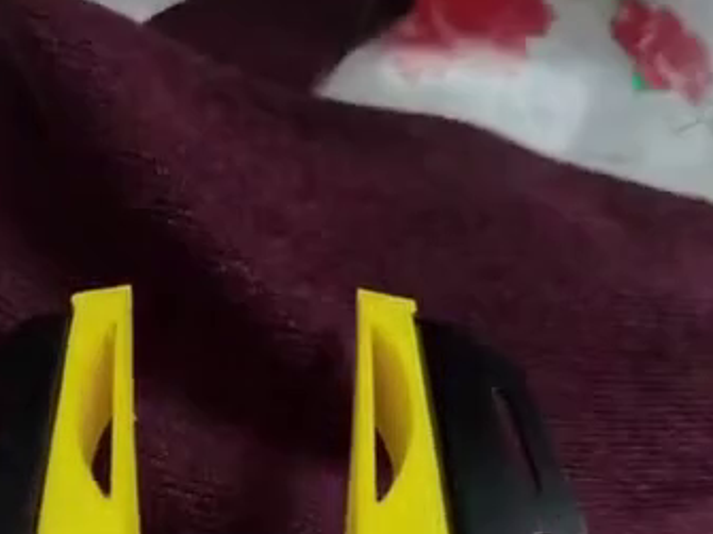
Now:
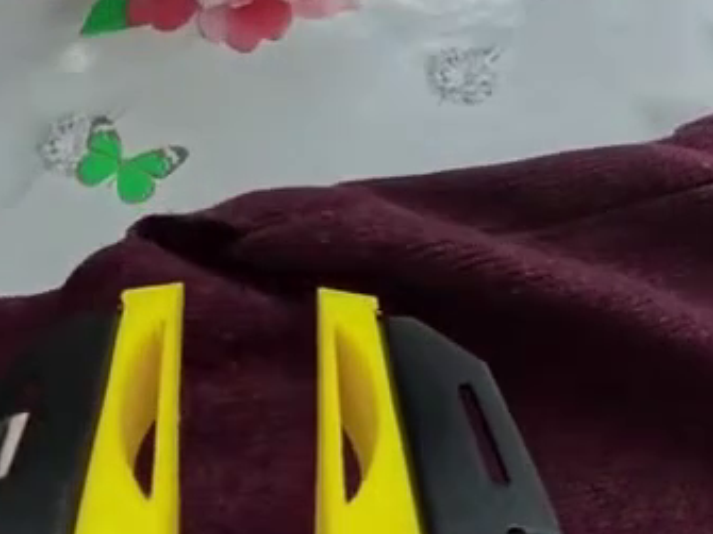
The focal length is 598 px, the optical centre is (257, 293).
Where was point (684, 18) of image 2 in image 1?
out of view
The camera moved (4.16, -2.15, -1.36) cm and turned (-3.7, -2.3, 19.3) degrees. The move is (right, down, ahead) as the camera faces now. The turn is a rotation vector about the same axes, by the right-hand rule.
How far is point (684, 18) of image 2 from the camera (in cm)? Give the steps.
Match in image 1: out of view, so can't triangulate
Depth by eye ~ 25.2 cm
